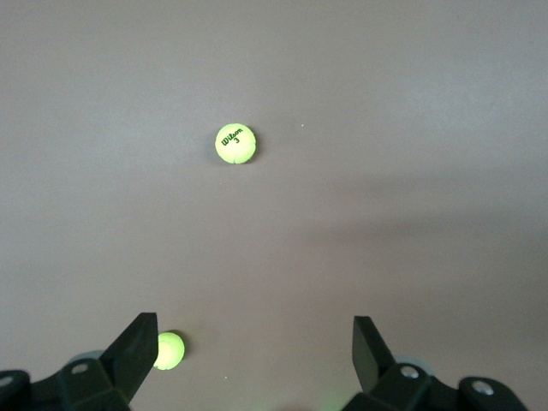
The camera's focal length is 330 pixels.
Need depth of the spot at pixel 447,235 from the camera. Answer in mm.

About 631mm.

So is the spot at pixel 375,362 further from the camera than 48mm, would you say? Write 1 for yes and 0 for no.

1

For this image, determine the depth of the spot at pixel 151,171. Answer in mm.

About 614mm.

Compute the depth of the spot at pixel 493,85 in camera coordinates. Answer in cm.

About 58.5cm.

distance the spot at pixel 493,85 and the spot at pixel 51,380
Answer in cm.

About 71.9cm.

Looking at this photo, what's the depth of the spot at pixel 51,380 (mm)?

About 106mm.

